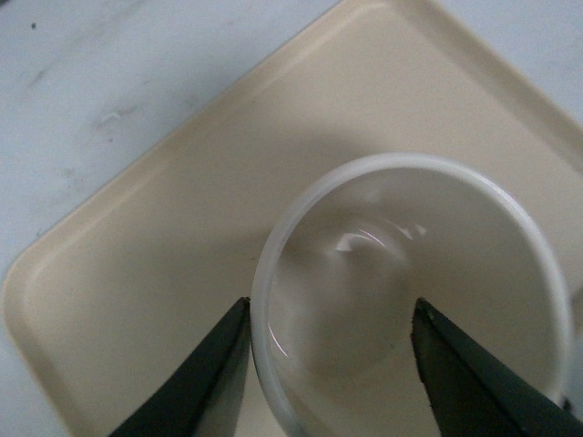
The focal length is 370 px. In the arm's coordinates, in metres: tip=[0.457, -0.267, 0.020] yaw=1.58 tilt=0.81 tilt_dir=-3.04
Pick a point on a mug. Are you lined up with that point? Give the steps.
Mug: pixel (393, 229)
Spot straight below the gripper: (321, 313)
Gap right in the image ~ 0.034 m
Gap up in the image ~ 0.038 m
Image right, in the arm's axes = (cos(yaw), sin(yaw)) = (cos(1.58), sin(1.58)) = (-0.009, 1.000)
Image up, in the arm's axes = (-sin(yaw), cos(yaw)) = (-1.000, -0.009)
Move = gap right * image right + gap up * image up = 0.034 * (-0.009, 1.000) + 0.038 * (-1.000, -0.009) = (-0.038, 0.034) m
Target = tip + move = (0.457, -0.267) + (-0.038, 0.034) = (0.419, -0.233) m
Length of the move = sqrt((-0.038)**2 + 0.034**2) = 0.051 m
Lined up (within 0.02 m)? 0.051 >= 0.02, so no
